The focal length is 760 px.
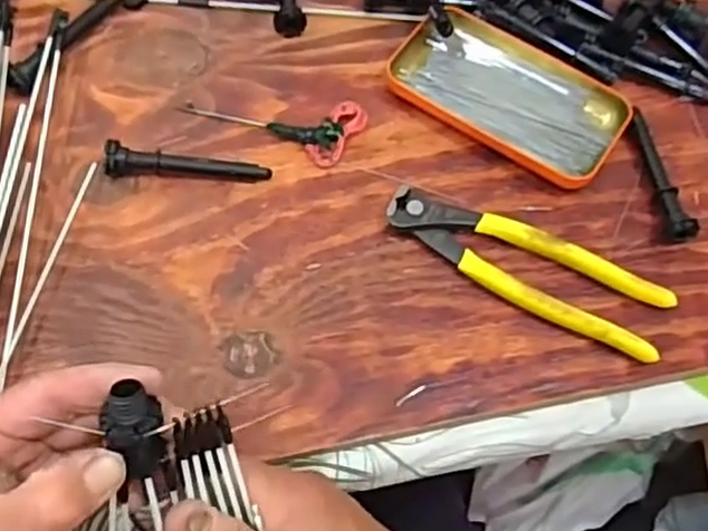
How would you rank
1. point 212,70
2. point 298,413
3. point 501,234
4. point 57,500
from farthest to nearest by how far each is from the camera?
point 212,70 → point 501,234 → point 298,413 → point 57,500

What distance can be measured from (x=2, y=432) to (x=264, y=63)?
29.6 cm

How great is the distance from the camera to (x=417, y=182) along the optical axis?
18.22 inches

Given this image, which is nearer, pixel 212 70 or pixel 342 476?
pixel 342 476

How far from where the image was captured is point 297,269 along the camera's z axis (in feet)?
1.426

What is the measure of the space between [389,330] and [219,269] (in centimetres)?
10.2

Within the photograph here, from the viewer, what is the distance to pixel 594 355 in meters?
0.421

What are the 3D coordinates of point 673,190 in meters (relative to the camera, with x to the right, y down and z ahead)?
(0.191, -0.045, 0.457)

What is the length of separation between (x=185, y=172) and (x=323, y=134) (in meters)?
0.086

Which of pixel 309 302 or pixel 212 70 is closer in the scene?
pixel 309 302

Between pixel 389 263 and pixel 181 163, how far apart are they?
140 millimetres

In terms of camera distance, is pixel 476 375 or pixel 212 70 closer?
pixel 476 375

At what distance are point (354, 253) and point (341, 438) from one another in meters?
0.108

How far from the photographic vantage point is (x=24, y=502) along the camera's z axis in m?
0.269

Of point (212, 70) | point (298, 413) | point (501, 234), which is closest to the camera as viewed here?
point (298, 413)

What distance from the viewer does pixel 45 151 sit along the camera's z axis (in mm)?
450

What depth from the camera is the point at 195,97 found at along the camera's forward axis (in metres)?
0.483

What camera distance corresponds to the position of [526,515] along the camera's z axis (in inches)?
36.16

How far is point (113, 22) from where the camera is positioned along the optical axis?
0.504 m

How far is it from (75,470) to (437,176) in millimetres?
275

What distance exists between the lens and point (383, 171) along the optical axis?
46.7 cm

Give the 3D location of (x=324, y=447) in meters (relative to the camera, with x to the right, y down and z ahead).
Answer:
(-0.015, 0.094, 0.390)

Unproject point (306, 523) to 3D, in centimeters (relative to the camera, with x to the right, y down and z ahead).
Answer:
(-1.9, 10.4, 30.5)
